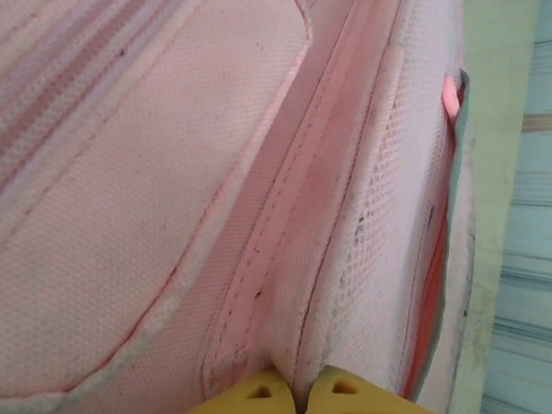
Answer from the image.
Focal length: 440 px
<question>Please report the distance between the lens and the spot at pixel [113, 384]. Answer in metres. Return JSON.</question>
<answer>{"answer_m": 0.081}</answer>
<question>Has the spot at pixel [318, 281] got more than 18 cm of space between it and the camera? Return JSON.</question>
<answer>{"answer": false}</answer>
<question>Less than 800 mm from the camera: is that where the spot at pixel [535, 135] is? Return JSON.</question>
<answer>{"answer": true}</answer>
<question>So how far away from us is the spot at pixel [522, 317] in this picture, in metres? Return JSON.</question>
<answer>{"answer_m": 0.588}</answer>
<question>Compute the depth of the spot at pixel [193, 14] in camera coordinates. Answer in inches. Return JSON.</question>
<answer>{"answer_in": 3.3}</answer>
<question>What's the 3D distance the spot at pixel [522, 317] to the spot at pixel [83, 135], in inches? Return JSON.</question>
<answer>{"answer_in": 25.9}</answer>
